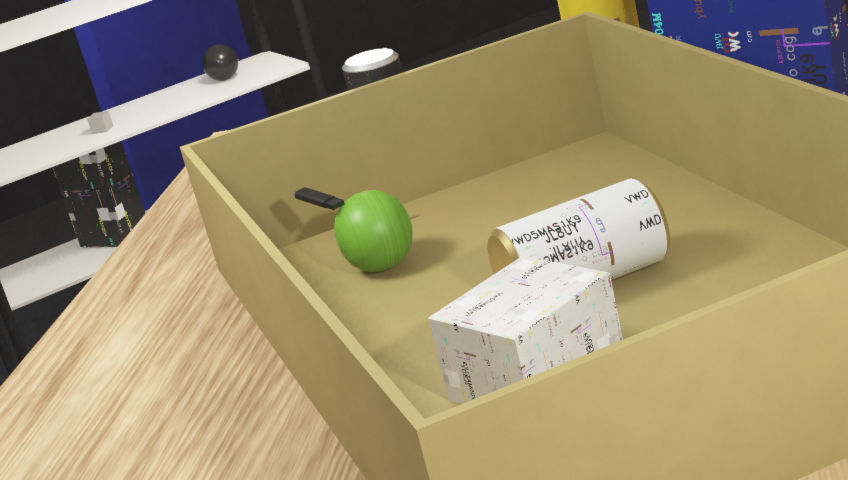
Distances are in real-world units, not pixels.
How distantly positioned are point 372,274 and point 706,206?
279 mm

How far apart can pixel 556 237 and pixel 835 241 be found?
20.7 centimetres

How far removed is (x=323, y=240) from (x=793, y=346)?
0.592 meters

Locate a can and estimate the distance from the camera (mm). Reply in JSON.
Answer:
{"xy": [590, 232], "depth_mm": 1031}

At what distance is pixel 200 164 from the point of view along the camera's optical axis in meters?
1.176

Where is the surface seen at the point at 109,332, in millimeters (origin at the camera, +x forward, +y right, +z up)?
(1209, -266, -78)

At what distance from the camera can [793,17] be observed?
125.1 centimetres

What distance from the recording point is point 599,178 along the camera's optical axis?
126.3cm

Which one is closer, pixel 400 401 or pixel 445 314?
pixel 400 401

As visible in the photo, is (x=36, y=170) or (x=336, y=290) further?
(x=36, y=170)

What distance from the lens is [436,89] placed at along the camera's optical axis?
1295 mm

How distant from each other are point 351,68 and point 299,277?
0.425 meters

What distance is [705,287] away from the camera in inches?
40.38

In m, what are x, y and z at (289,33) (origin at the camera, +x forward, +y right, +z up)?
(4.788, -0.451, 0.692)

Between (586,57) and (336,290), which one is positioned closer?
(336,290)

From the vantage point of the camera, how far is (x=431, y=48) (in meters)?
5.074

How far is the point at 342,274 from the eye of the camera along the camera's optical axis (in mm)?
1199

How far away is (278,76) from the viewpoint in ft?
7.550
